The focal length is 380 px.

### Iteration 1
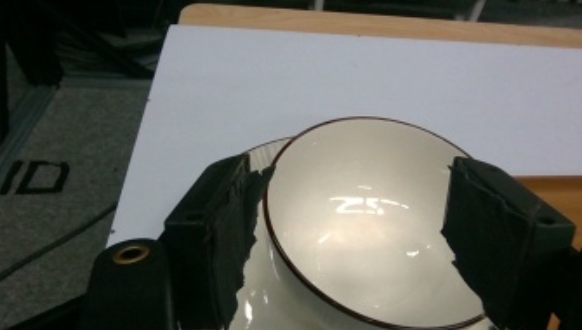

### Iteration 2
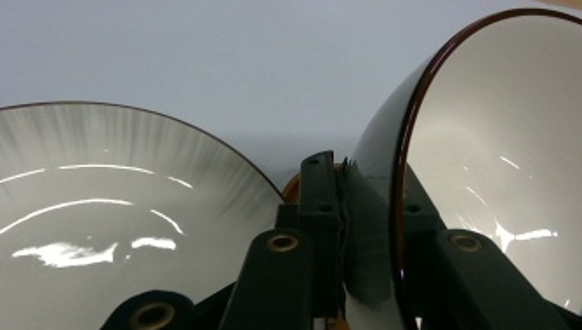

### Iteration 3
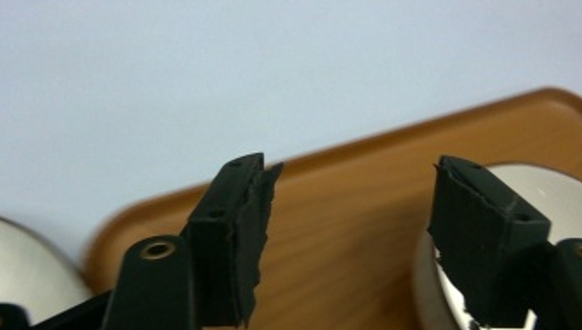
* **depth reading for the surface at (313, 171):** 232 millimeters
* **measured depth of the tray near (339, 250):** 206 millimeters
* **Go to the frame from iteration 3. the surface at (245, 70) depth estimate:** 284 millimeters
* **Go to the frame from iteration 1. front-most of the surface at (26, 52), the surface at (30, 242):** The surface at (30, 242)
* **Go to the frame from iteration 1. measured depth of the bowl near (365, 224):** 213 millimeters
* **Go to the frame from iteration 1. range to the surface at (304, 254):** 206 millimeters
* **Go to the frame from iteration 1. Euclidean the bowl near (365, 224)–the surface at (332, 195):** 27 millimeters
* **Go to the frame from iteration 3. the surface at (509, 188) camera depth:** 81 millimeters
